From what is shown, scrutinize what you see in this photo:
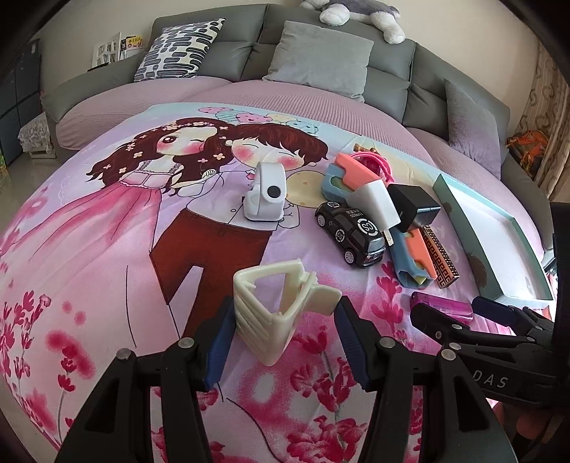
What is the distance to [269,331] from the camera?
0.294ft

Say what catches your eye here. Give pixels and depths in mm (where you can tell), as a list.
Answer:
- watch (267, 194): 153 mm
- cream hair clip (278, 313)

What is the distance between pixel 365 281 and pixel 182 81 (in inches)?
37.14

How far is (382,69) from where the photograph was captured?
706 millimetres

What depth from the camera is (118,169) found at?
19.4 cm

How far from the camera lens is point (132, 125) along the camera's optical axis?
27.1cm

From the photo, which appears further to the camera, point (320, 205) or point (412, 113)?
point (412, 113)

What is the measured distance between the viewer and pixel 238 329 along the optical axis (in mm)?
113

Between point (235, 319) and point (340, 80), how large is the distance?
0.890 m

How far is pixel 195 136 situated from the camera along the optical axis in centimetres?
25.1

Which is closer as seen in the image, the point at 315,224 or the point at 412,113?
the point at 315,224

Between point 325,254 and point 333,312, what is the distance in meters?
0.064

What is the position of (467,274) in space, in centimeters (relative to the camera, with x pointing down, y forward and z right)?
(3.4, 19.0, 21.7)

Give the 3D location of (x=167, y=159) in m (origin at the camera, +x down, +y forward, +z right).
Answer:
(-0.102, 0.218, -0.138)

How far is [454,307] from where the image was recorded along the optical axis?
0.484ft

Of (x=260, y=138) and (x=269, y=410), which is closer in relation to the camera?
(x=269, y=410)

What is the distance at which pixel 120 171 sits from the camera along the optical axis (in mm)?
194

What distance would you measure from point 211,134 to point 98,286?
236 mm
